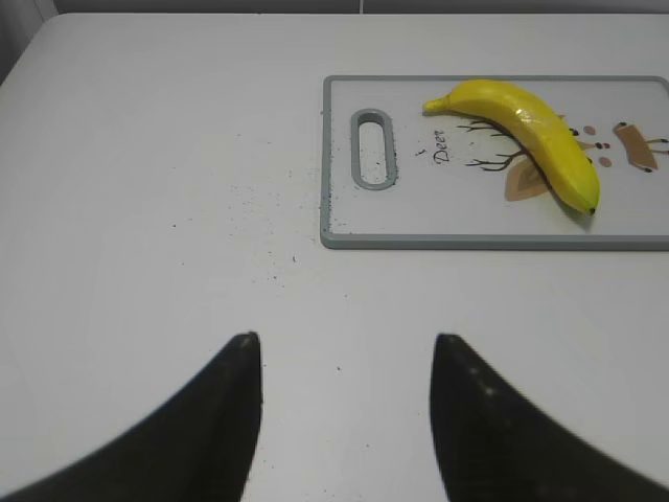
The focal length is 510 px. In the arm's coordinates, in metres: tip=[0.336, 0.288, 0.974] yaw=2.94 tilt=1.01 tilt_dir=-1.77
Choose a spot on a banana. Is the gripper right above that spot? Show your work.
Banana: at (498, 101)
Going straight down, the gripper lands: below the picture
Error right in the picture ≈ 0.145 m
Error up in the picture ≈ 0.345 m
Picture right, in the arm's axes = (cos(yaw), sin(yaw)) = (cos(2.94), sin(2.94)) = (-0.980, 0.200)
Picture up, in the arm's axes = (-sin(yaw), cos(yaw)) = (-0.200, -0.980)
Move = error right * picture right + error up * picture up = 0.145 * (-0.980, 0.200) + 0.345 * (-0.200, -0.980) = (-0.211, -0.309) m
Goal = tip + move = (0.336, 0.288) + (-0.211, -0.309) = (0.125, -0.021) m
Distance to move = sqrt((-0.211)^2 + (-0.309)^2) = 0.374 m
Lined up (within 0.02 m)? 0.374 >= 0.02, so no
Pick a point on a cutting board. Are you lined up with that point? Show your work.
Cutting board: at (414, 180)
Going straight down, the gripper lands: below the picture
Error right in the picture ≈ 0.065 m
Error up in the picture ≈ 0.272 m
Picture right, in the arm's axes = (cos(yaw), sin(yaw)) = (cos(2.94), sin(2.94)) = (-0.980, 0.200)
Picture up, in the arm's axes = (-sin(yaw), cos(yaw)) = (-0.200, -0.980)
Move = error right * picture right + error up * picture up = 0.065 * (-0.980, 0.200) + 0.272 * (-0.200, -0.980) = (-0.118, -0.254) m
Goal = tip + move = (0.336, 0.288) + (-0.118, -0.254) = (0.218, 0.034) m
Distance to move = sqrt((-0.118)^2 + (-0.254)^2) = 0.280 m
Lined up (within 0.02 m)? 0.280 >= 0.02, so no
